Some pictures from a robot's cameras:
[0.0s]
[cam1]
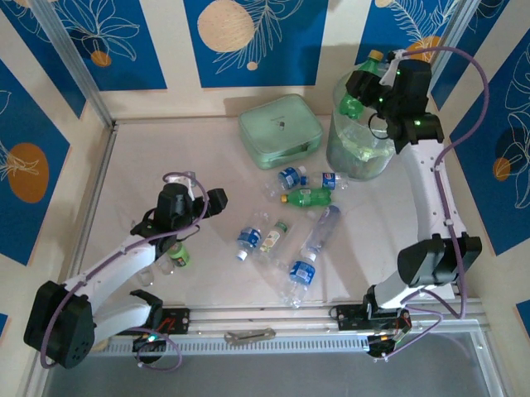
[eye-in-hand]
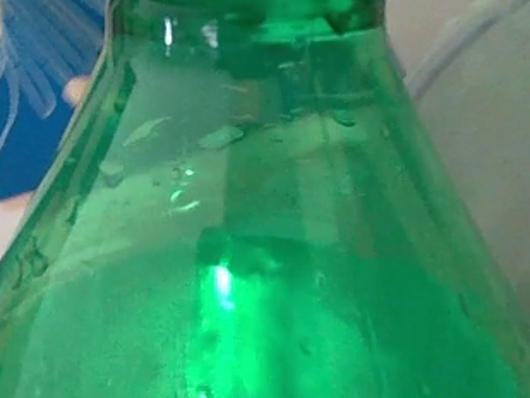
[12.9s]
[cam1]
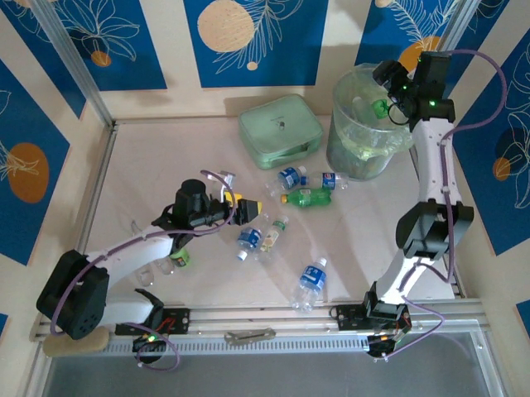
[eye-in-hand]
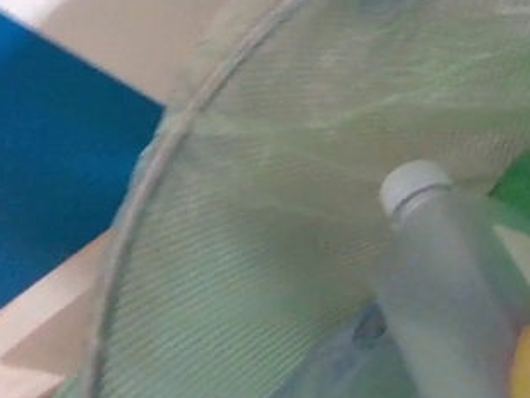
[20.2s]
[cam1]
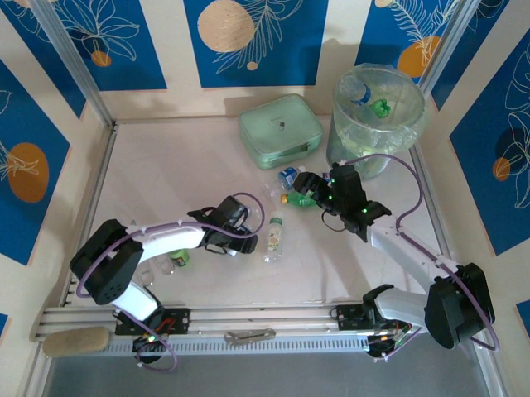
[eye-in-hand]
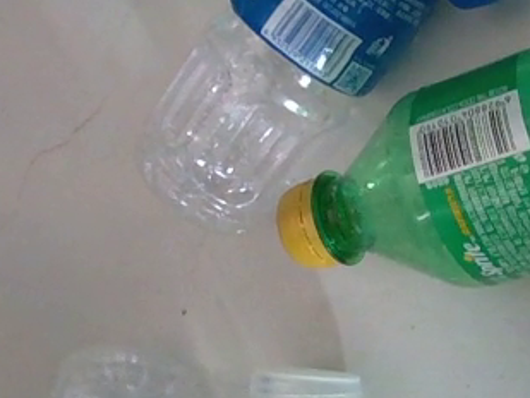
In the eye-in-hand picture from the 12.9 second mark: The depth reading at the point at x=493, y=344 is 23 cm.
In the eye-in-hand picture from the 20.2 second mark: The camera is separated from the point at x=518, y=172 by 17 cm.
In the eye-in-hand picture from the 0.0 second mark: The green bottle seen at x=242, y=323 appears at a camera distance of 6 cm.
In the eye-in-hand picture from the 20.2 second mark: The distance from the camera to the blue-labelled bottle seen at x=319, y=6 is 21 cm.
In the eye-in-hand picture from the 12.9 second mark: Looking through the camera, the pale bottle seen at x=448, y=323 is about 24 cm away.
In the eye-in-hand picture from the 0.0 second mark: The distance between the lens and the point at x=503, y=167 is 31 cm.
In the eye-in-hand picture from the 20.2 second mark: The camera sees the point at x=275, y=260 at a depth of 29 cm.
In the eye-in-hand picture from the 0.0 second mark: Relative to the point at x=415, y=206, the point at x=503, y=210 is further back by 25 cm.
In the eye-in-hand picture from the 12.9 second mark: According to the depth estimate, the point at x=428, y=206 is 26 cm from the camera.
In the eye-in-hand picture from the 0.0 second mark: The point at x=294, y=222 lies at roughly 6 cm from the camera.
